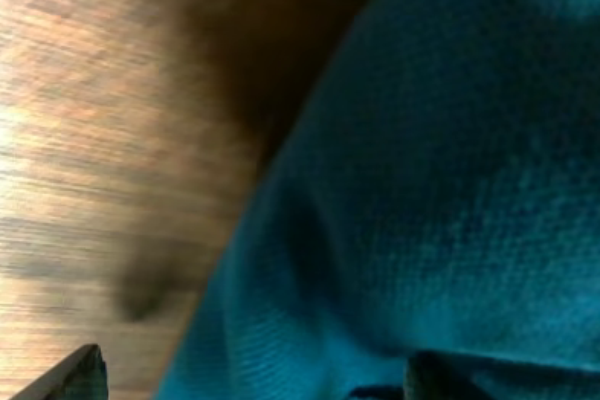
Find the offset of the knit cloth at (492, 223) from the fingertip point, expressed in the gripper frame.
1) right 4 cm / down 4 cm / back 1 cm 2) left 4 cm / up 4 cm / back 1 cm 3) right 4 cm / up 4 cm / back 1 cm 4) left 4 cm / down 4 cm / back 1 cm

3) right 4 cm / up 4 cm / back 1 cm

